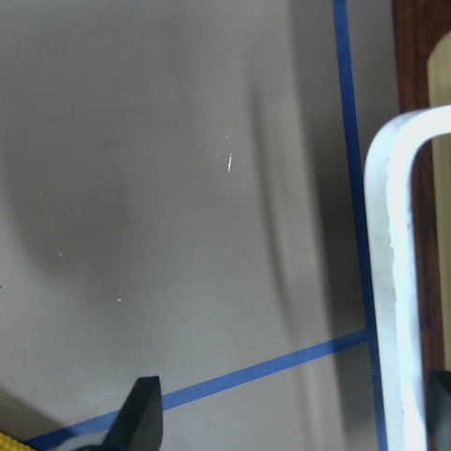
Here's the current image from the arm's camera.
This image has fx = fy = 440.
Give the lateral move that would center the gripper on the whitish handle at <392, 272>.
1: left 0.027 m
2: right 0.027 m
2

